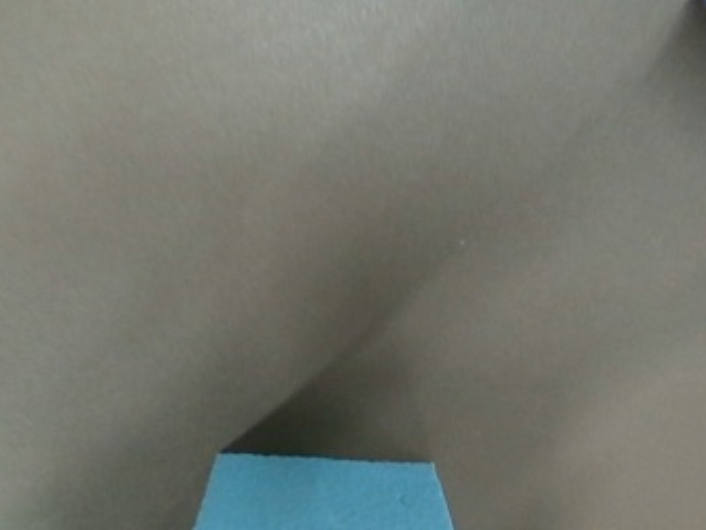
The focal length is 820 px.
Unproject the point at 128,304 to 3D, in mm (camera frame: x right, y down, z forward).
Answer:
(-57, 10, 207)

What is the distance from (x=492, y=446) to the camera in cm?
21.8

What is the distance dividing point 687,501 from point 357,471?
94mm

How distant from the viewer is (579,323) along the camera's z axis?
212 mm

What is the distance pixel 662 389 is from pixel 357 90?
0.112 m

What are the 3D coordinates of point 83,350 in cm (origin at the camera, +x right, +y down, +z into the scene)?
(-6.9, 2.2, 20.9)

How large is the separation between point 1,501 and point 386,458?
0.343ft

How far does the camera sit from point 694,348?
0.214 m

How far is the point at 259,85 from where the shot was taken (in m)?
0.198

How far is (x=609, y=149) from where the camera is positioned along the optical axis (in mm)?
203

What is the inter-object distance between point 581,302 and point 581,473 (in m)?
0.049

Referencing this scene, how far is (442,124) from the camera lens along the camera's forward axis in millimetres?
201

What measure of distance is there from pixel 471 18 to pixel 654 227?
0.227 ft

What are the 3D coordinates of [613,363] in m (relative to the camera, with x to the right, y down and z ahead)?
(0.069, 0.026, 0.214)

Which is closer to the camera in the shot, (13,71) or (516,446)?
(13,71)

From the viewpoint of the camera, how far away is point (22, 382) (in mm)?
210

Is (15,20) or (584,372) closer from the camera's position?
(15,20)

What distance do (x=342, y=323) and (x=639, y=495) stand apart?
9.7 cm

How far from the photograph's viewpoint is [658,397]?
21.7 cm

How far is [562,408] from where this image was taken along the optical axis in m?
0.216
